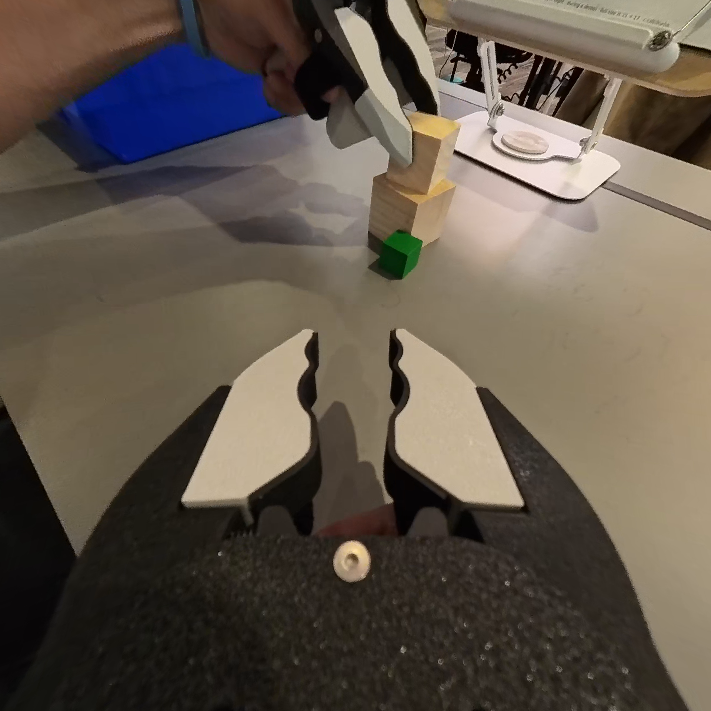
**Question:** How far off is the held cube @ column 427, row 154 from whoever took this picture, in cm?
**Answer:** 22

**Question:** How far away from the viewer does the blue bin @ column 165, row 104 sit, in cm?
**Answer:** 32

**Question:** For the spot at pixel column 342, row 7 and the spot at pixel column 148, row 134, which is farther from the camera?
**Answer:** spot at pixel column 148, row 134

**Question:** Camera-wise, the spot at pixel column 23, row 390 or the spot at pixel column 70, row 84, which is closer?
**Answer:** spot at pixel column 23, row 390

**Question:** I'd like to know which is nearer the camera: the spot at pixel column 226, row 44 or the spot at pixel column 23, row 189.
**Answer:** spot at pixel column 226, row 44

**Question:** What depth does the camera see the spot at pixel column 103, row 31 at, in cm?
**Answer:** 20

